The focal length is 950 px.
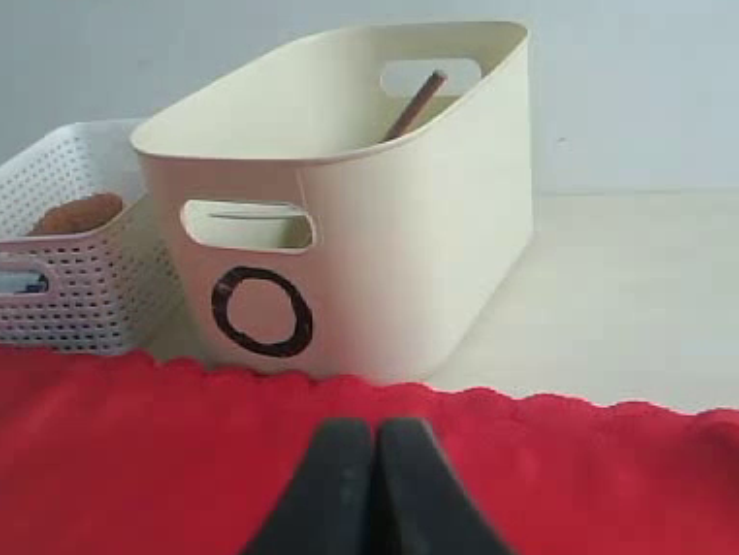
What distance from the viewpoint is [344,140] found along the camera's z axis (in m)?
0.65

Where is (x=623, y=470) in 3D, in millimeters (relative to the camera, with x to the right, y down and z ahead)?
(102, 77, 390)

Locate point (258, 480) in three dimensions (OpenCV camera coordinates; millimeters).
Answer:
(-49, 90, 433)

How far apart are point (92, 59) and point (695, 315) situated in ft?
1.56

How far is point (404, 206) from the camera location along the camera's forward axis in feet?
1.43

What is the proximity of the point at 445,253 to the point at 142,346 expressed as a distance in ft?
0.65

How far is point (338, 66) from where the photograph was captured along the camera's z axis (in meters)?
0.64

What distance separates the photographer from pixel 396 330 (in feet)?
1.55

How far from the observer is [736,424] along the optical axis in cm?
39.1

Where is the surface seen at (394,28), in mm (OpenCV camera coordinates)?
(16, -163, 615)

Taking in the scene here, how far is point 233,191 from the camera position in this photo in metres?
0.43

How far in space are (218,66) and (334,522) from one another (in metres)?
0.65

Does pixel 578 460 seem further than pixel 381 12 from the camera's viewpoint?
No

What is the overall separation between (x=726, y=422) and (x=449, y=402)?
0.12 metres

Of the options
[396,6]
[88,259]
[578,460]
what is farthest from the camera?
[396,6]

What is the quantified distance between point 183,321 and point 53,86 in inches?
10.73

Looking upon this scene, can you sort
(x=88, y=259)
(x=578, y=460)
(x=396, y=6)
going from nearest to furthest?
(x=578, y=460) < (x=88, y=259) < (x=396, y=6)

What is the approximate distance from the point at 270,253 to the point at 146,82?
333 millimetres

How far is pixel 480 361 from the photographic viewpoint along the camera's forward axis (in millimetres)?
517

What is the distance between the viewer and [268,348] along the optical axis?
48.9cm

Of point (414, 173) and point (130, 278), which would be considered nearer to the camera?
point (414, 173)

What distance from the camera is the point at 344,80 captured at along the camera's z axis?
2.107 ft

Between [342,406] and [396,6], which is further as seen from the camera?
[396,6]
